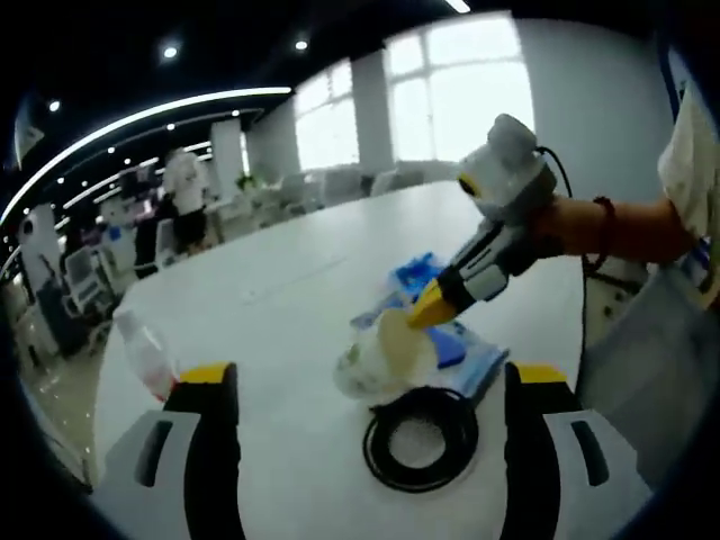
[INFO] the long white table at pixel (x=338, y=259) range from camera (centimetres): 62.4
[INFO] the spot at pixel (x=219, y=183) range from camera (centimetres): 451.2
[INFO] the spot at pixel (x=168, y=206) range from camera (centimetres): 167.2
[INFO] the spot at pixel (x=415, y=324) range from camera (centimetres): 19.7
